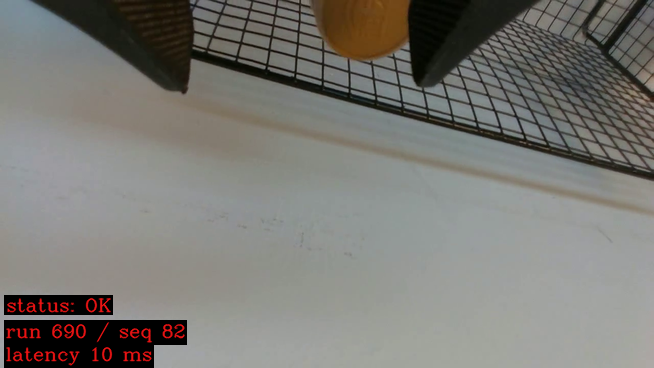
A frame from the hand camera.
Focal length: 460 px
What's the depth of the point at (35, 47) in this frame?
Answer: 254 mm
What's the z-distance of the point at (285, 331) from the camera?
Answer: 177 mm
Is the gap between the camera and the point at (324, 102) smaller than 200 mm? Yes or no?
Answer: no
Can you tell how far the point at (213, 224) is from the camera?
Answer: 205 mm
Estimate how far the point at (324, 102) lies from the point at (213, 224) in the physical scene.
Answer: 124 mm
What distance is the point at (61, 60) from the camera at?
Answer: 253 mm
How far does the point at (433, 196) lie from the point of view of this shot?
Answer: 263 mm
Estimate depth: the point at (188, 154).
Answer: 231 mm
